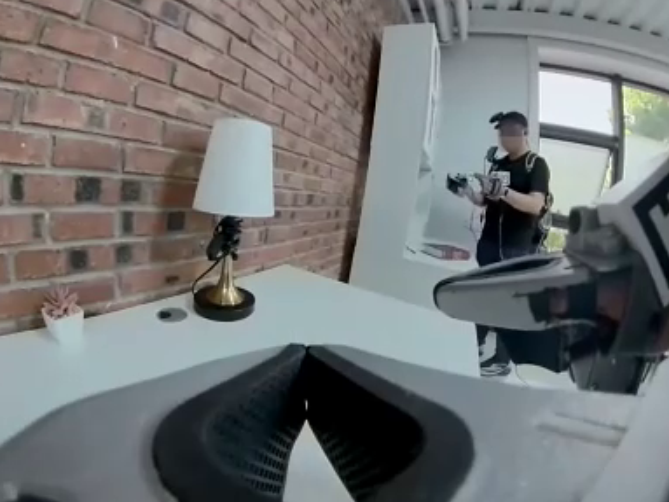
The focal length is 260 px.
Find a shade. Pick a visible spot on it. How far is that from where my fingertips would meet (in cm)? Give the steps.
Where the fingertips would meet: pixel (323, 339), depth ≈ 11.0 cm
Shade: pixel (236, 181), depth ≈ 45.1 cm
Ahead = object depth - fingertip depth = 45.1 - 11.0 = 34.1 cm
Right of the fingertips ≈ -12.8 cm
Down from the fingertips ≈ -11.8 cm
Total distance = √(ahead² + right² + down²) = √(34.1² + (-12.8)² + (-11.8)²) = 38.3 cm
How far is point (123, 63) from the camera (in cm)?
36.3
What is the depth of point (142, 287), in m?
0.476
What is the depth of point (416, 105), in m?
1.153
